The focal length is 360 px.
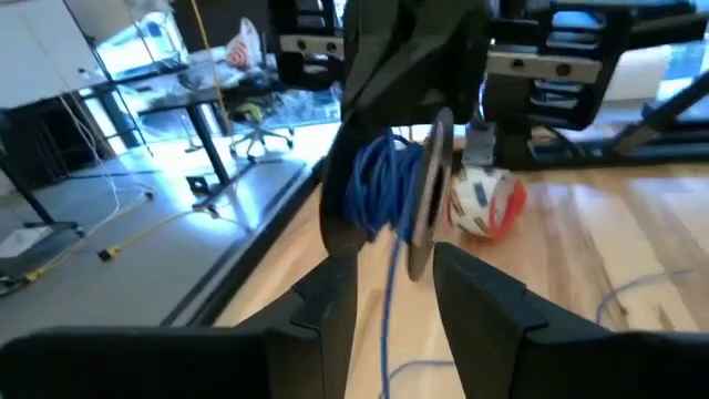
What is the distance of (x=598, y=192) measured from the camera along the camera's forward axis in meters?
0.497

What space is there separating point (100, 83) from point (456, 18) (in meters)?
4.489

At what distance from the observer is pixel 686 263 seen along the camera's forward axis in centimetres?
36.6

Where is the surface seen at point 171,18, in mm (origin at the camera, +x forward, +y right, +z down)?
(3312, -1741, -1724)

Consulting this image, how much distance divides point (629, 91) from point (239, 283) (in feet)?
9.997

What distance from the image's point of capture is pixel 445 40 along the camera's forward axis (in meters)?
0.158

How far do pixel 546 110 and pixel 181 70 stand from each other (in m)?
2.869

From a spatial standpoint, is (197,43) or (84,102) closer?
(197,43)

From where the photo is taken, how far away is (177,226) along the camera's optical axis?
2.602m

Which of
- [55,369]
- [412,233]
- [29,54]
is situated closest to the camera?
[55,369]

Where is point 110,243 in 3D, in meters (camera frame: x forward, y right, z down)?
(2.601, -1.813, 0.297)

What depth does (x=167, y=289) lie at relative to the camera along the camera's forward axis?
1.954 m

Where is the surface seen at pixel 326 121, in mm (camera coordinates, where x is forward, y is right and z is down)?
(3754, -328, -853)

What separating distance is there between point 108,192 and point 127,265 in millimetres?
1709

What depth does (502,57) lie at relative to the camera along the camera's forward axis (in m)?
0.174

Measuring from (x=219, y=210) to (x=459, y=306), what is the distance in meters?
2.811

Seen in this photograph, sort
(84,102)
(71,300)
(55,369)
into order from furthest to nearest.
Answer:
(84,102)
(71,300)
(55,369)

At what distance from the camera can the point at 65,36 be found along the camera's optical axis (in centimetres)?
332.2

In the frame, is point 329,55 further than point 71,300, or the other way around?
point 71,300

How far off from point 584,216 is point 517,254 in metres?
0.115

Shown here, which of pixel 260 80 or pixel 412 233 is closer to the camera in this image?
pixel 412 233

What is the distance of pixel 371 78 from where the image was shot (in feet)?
0.483

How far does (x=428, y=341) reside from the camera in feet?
1.166
